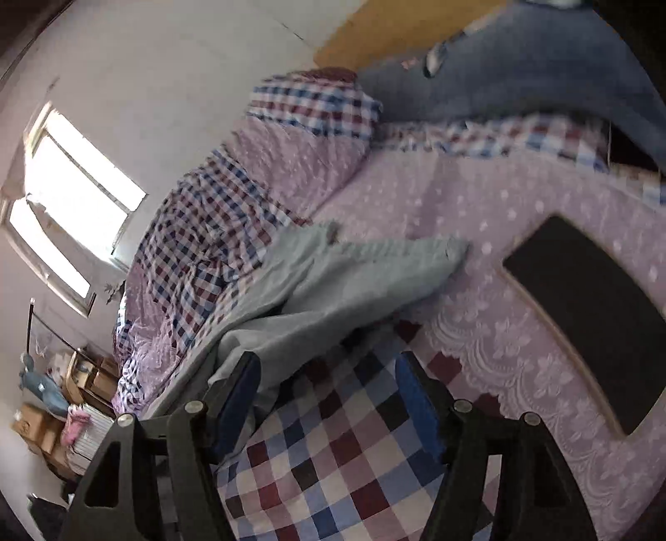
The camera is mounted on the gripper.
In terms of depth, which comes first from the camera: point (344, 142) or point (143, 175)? point (344, 142)
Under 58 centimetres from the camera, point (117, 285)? No
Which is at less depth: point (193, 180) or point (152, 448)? point (152, 448)
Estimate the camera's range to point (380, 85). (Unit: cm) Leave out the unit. 57.5
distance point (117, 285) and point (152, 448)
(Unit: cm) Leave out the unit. 144.1
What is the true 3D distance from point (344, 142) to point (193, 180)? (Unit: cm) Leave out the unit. 61.7
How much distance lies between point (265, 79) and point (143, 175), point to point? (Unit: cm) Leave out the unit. 84.3
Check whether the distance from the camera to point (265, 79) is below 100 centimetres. Yes
